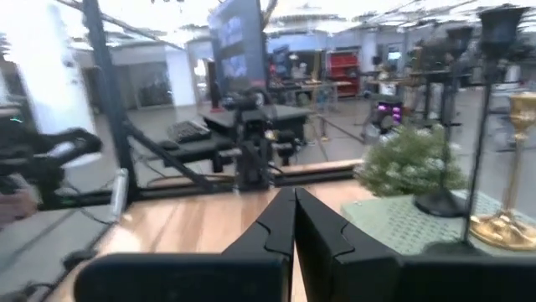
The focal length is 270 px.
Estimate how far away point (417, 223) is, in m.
0.344
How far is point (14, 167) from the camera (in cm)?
67.0
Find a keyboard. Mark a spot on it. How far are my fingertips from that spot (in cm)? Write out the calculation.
Where the fingertips would meet: pixel (294, 199), depth ≈ 10.9 cm
Keyboard: pixel (187, 131), depth ≈ 122.9 cm
Ahead = object depth − fingertip depth = 122.9 − 10.9 = 112.0 cm
Right of the fingertips ≈ -37.8 cm
Down from the fingertips ≈ -11.6 cm
Total distance = √(ahead² + right² + down²) = √(112.0² + (-37.8)² + (-11.6)²) = 118.8 cm
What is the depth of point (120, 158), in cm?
74.5
